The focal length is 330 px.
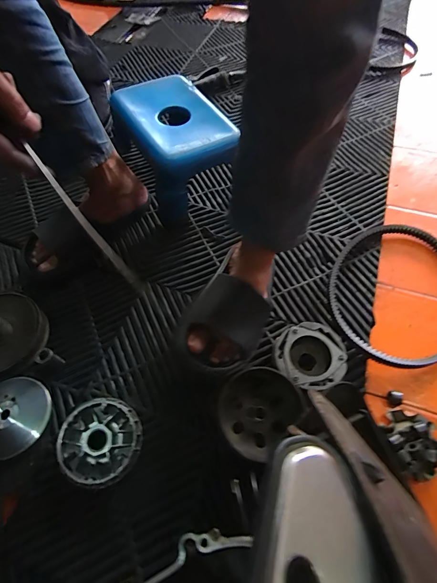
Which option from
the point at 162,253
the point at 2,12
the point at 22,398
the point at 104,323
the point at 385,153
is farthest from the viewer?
the point at 385,153

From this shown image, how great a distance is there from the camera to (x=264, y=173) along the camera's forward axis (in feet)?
1.316

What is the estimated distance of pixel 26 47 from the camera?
37.7cm

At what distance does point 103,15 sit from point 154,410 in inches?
59.28

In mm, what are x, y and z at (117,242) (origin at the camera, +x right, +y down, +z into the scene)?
(-192, -93, 627)

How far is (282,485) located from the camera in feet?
0.580

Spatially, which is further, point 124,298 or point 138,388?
point 124,298

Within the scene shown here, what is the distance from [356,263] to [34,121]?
1.714 feet

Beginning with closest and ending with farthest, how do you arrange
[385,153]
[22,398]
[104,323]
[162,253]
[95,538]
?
1. [95,538]
2. [22,398]
3. [104,323]
4. [162,253]
5. [385,153]

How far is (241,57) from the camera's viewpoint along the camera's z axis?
0.999 m

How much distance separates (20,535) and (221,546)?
25.5 cm

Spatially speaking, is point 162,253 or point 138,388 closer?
point 138,388

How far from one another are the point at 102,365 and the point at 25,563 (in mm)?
242

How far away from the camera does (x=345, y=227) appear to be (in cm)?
64.8

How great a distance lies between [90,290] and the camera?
1.921 feet

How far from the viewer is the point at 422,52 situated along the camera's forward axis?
37.09 inches

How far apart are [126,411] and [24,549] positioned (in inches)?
7.33

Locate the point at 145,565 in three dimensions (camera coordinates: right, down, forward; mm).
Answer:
(-86, 322, 387)

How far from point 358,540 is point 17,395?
1.529 ft

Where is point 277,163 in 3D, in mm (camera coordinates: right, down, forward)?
(69, -148, 381)

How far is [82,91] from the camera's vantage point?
458 millimetres

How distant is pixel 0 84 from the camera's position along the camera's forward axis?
10.57 inches
